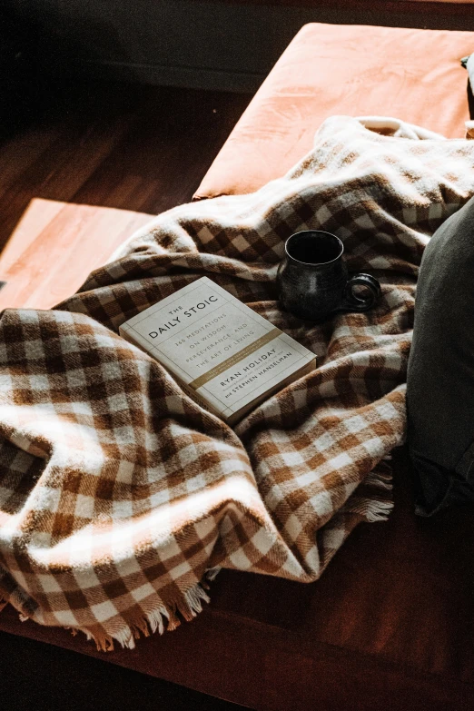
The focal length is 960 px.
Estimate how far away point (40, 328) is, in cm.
95.1
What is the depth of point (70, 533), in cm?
83.1
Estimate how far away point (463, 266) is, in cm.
84.4
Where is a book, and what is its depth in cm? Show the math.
Position in the image: (218, 348)
Edges: (136, 315), (292, 380)
Apparent span = √((292 − 136)² + (380 − 315)²) = 169 px
True span ≈ 17.0 cm
Distance from the camera = focal length × true span / apparent span = 960 × 17.0 / 169 = 96.6 cm
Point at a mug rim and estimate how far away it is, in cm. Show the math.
Position in the image: (314, 232)
Edges: (285, 246), (343, 248)
Apparent span = √((343 − 285)² + (248 − 246)²) = 58 px
True span ≈ 6.0 cm
Distance from the camera = focal length × true span / apparent span = 960 × 6.0 / 58 = 99.3 cm
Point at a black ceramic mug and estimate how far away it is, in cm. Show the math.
Position in the image: (320, 278)
Edges: (285, 253), (366, 310)
Apparent span = √((366 − 285)² + (310 − 253)²) = 99 px
True span ≈ 10.2 cm
Distance from the camera = focal length × true span / apparent span = 960 × 10.2 / 99 = 98.9 cm
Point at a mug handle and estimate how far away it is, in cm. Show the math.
Position in the image: (357, 300)
Edges: (343, 310), (375, 279)
Apparent span = √((375 − 343)² + (310 − 279)²) = 45 px
True span ≈ 4.7 cm
Distance from the camera = focal length × true span / apparent span = 960 × 4.7 / 45 = 100.3 cm
